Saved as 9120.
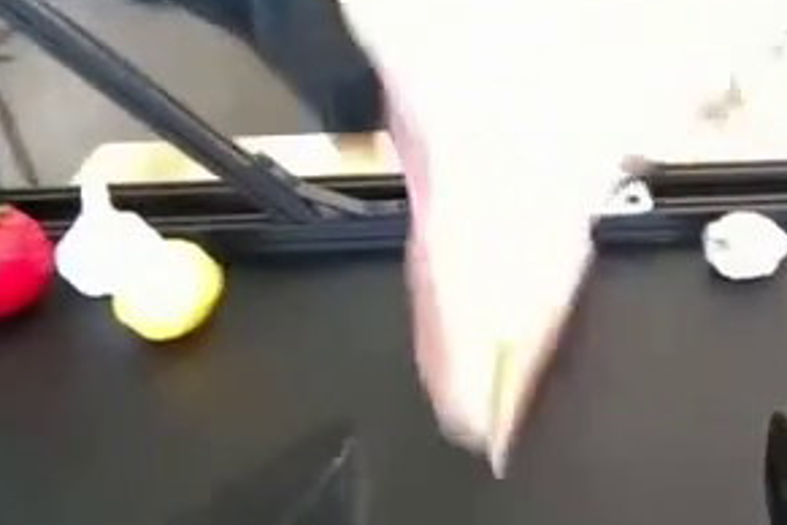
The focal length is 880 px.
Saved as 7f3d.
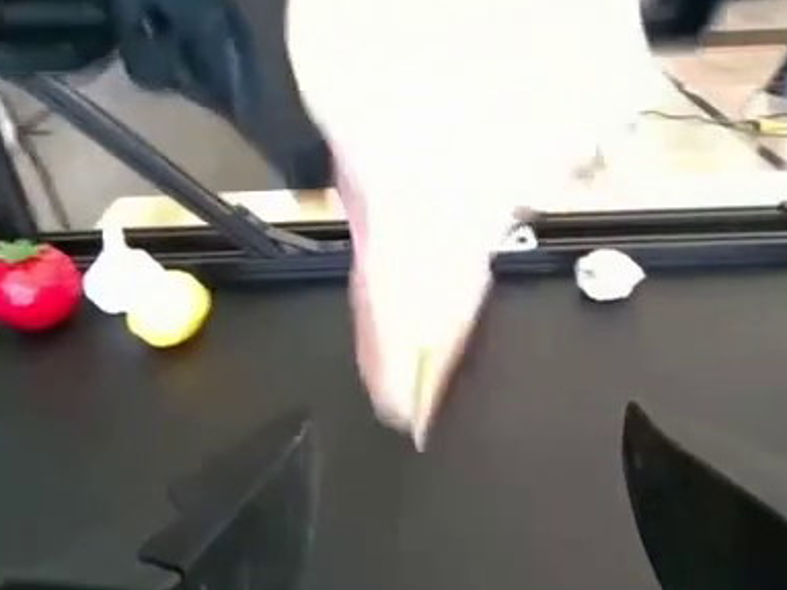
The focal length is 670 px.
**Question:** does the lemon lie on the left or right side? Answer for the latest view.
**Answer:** left

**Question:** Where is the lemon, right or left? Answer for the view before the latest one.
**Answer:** left

